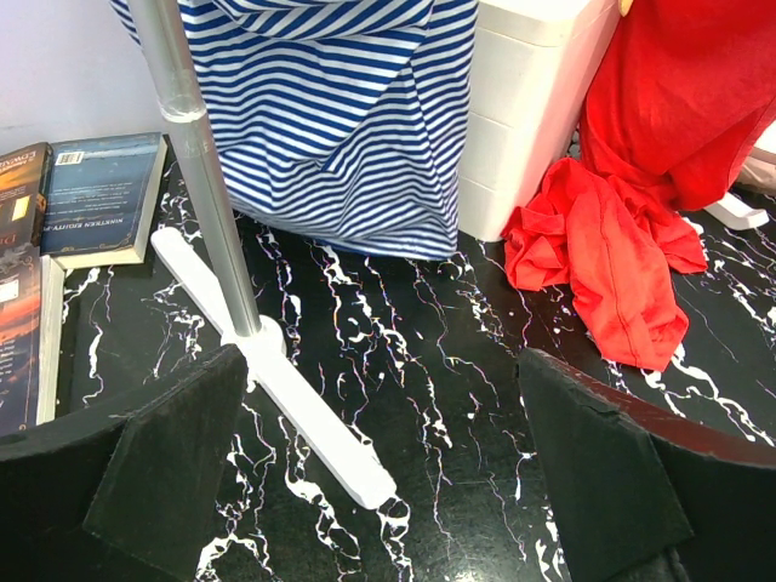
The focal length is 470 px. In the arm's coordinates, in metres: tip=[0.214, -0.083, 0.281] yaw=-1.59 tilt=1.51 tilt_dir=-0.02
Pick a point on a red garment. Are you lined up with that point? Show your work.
Red garment: pixel (680, 103)
Going straight down, the gripper lands at: (374, 531)
Gap right in the image ≈ 0.264 m
Gap up in the image ≈ 0.319 m
Image right, in the arm's axes = (cos(yaw), sin(yaw)) = (cos(-1.59), sin(-1.59)) = (-0.019, -1.000)
Image up, in the arm's axes = (-sin(yaw), cos(yaw)) = (1.000, -0.019)
Move = gap right · image right + gap up · image up = 0.264 · (-0.019, -1.000) + 0.319 · (1.000, -0.019) = (0.314, -0.270) m
Target = tip + move = (0.214, -0.083) + (0.314, -0.270) = (0.528, -0.353) m
Length of the move = √(0.314² + (-0.270)²) = 0.414 m
Lined up (within 0.02 m)? 0.414 ≥ 0.02, so no
